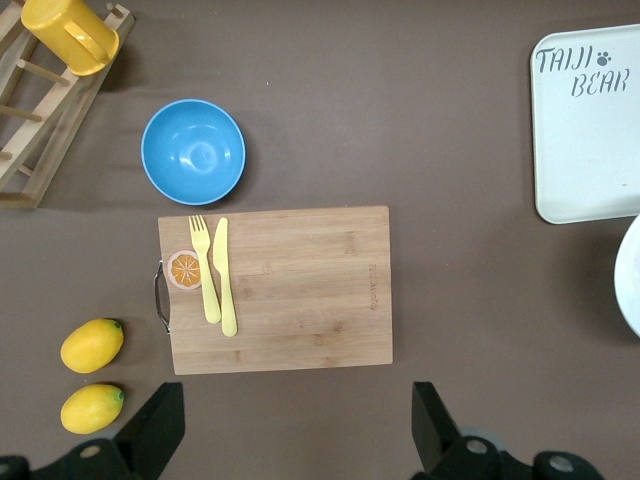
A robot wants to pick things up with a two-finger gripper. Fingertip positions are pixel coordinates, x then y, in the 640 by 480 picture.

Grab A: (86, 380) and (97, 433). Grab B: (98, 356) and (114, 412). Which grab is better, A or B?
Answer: A

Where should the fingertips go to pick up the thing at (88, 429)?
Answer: [[72, 384], [117, 425]]

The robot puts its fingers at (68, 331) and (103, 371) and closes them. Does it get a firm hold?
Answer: Yes

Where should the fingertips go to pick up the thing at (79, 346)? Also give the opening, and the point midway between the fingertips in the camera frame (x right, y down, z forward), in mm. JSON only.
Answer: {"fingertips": [[78, 319], [115, 366]], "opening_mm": 85, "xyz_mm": [-327, 143, 555]}

